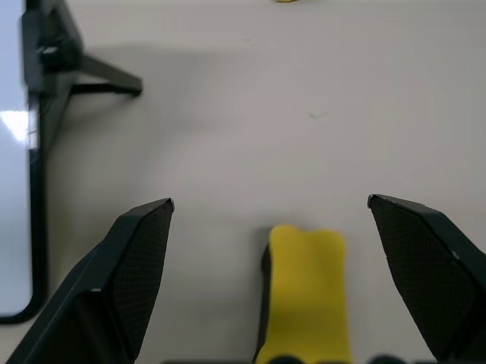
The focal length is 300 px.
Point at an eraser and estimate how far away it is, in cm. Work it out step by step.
Pixel: (305, 292)
Opposite edges: (263, 294), (345, 294)
Span in the image = 345 - 263 = 82 px
Physical span: about 3.5 cm
Depth = focal length * physical span / span in the image = 300 * 3.5 / 82 = 12.8 cm
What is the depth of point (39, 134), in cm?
11.8
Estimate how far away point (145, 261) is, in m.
0.076
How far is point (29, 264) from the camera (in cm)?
11.5
